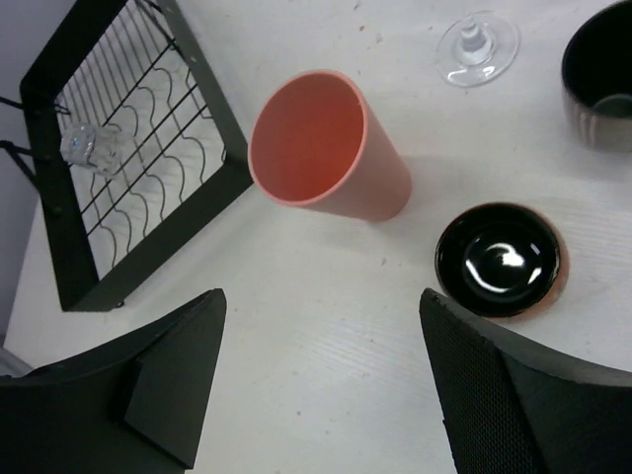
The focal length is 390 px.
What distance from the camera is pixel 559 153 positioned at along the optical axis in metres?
0.278

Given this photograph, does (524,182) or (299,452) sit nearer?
(524,182)

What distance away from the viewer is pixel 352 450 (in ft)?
1.066

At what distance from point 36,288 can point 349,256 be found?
56.4cm

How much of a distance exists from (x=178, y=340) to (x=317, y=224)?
276 mm

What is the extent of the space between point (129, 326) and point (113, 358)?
1.527 ft

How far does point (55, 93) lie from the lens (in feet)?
2.030

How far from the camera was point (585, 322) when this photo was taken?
258 millimetres

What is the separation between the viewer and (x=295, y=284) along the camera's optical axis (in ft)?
1.231

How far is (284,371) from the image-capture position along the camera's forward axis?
0.368 meters

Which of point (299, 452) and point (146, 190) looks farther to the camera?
point (146, 190)

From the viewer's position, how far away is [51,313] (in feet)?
1.932

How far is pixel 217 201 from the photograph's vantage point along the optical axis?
39.9 centimetres

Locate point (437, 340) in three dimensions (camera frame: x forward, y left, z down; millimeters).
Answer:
(125, -37, 31)

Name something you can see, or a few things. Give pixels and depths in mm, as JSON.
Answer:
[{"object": "dark cup", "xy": [600, 83], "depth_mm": 249}, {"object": "orange-red mug", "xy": [501, 260], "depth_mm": 272}, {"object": "salmon tumbler", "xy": [326, 148], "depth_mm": 309}]

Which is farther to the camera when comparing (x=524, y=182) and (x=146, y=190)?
(x=146, y=190)

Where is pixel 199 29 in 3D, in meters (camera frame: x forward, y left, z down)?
(0.502, 0.162, -0.279)

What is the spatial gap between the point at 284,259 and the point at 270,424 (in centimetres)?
15.8
